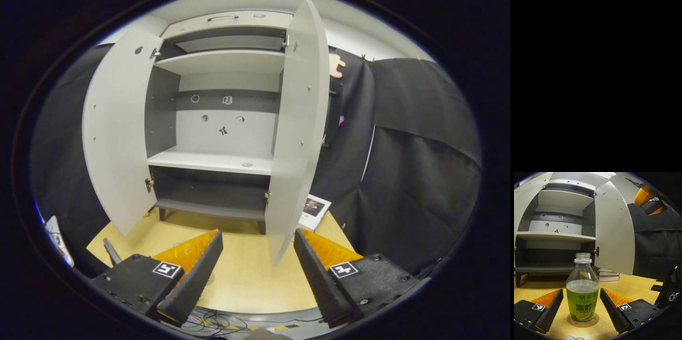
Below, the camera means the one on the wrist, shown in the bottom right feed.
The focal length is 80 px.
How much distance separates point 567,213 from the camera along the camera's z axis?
1.783 ft

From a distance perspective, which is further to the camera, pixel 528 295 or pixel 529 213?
pixel 529 213

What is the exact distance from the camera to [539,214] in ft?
1.251

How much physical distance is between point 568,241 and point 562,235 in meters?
0.204

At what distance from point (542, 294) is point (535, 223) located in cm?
58.7

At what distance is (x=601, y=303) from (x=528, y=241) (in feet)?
2.059

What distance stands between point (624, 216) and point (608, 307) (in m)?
0.352

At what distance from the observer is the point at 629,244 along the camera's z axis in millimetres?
274

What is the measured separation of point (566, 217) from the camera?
0.547 metres

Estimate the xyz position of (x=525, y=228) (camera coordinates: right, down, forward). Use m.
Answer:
(-0.440, -0.210, 0.263)

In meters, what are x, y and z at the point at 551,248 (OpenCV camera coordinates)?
(-0.342, -0.067, 0.479)

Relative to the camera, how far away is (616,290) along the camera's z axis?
1.188ft

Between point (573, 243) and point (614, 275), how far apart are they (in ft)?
1.424

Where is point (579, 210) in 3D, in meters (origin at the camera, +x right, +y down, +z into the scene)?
(-0.166, -0.536, 0.615)

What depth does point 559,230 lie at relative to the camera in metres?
0.525

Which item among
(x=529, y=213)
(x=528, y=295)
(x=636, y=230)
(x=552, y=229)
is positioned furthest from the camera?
(x=636, y=230)

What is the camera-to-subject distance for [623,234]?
0.967ft

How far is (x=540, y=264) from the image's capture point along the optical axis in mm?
347

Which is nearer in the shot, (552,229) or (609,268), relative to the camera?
(609,268)

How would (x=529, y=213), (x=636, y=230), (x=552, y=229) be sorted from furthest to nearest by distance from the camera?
(x=636, y=230), (x=552, y=229), (x=529, y=213)

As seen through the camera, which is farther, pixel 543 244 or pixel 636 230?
pixel 636 230

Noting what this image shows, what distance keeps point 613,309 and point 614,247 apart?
290mm

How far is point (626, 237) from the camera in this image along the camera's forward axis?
28.4 centimetres
